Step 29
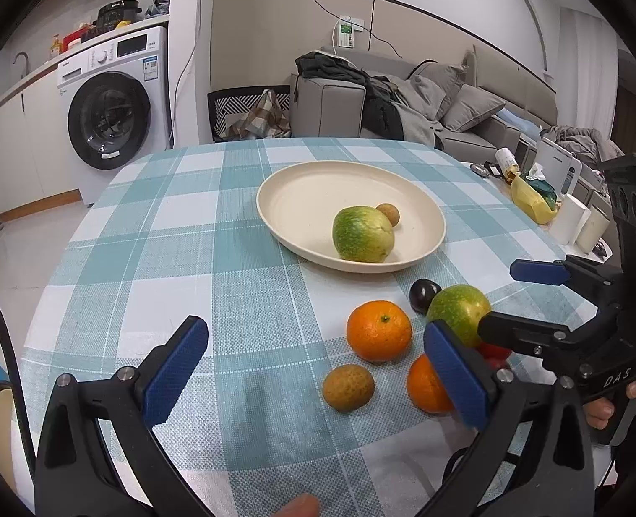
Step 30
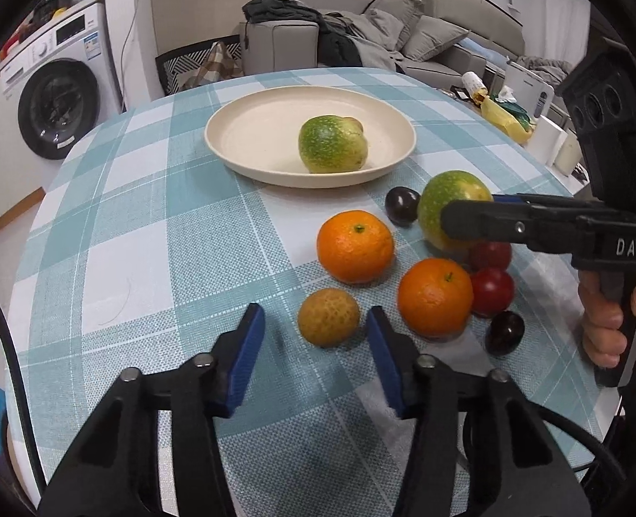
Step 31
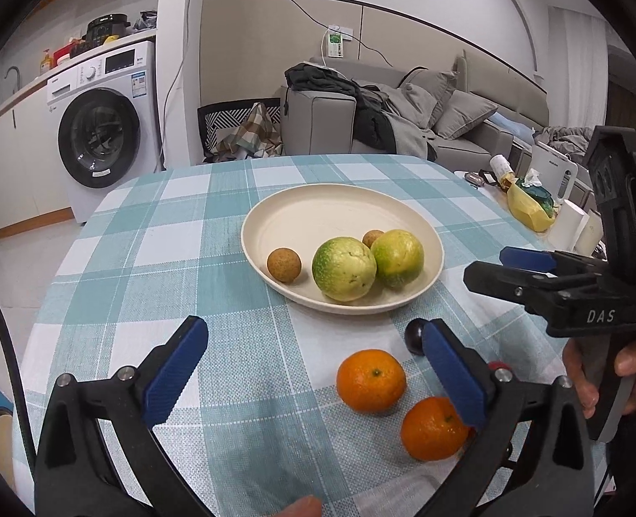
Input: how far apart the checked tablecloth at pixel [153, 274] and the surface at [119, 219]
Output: 0.180 meters
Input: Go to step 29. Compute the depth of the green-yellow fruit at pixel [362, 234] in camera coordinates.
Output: 0.233 meters
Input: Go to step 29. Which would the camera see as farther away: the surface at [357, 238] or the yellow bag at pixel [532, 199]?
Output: The yellow bag at pixel [532, 199]
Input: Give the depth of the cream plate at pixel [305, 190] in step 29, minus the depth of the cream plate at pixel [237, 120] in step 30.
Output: 0.074 meters
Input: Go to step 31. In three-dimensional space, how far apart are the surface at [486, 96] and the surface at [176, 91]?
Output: 2.770 meters
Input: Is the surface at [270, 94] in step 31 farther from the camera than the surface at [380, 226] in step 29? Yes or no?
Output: Yes
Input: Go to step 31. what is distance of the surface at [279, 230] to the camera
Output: 0.330 meters
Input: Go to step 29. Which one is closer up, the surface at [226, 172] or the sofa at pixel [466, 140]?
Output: The surface at [226, 172]
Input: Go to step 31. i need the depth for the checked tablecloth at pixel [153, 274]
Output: 0.259 meters
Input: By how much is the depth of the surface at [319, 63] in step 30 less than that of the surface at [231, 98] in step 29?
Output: 0.553 meters
